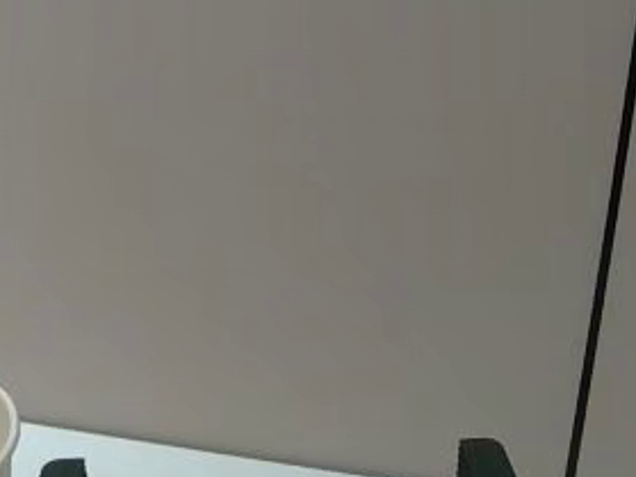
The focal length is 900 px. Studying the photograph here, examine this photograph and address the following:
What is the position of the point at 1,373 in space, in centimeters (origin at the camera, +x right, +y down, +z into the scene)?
(-16.8, 7.1, 46.6)

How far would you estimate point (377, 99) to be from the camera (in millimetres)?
371

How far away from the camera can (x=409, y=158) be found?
1.240 feet

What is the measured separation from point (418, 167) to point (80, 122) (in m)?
0.15

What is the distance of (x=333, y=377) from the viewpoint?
426 millimetres

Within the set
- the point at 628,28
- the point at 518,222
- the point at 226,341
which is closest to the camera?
the point at 628,28

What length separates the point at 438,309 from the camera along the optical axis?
401 millimetres

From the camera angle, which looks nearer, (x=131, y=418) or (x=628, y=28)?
(x=628, y=28)

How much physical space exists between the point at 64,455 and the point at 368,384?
159 millimetres

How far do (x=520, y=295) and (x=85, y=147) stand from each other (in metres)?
0.20

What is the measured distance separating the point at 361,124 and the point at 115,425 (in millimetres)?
209

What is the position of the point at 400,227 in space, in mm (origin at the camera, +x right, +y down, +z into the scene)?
(35, -5, 390)

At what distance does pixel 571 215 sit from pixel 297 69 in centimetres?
12.7

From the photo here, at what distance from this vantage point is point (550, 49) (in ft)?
1.15

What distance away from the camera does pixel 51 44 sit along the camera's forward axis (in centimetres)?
39.0

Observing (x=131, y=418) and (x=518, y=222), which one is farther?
(x=131, y=418)

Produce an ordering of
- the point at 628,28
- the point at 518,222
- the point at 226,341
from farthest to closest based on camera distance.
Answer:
the point at 226,341 > the point at 518,222 > the point at 628,28

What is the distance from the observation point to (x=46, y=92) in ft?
1.31

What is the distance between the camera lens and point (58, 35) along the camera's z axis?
0.39 m

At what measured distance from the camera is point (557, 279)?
1.262ft

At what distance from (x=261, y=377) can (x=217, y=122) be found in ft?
0.42

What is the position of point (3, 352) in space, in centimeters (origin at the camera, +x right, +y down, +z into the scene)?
(-16.5, 6.0, 46.0)
